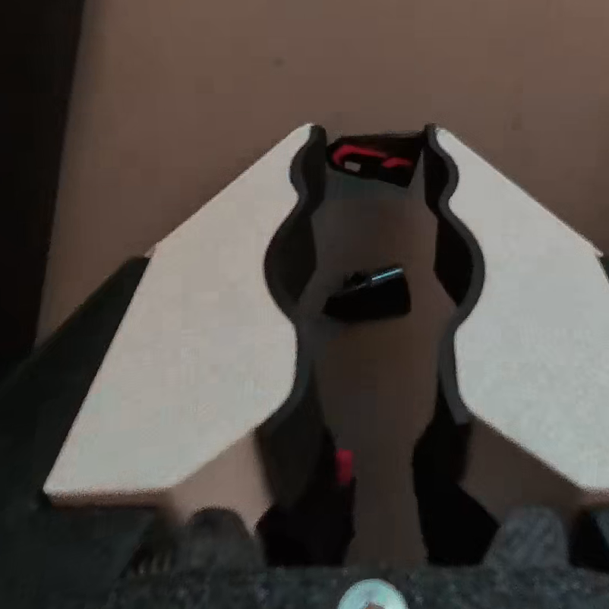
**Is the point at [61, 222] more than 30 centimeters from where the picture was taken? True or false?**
false

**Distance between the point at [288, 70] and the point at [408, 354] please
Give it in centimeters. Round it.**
~8 centimeters

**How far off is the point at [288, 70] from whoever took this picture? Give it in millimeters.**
Depth: 145 millimeters.

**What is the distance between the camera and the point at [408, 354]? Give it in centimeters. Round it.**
17 centimeters, roughly.

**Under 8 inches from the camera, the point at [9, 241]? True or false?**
true

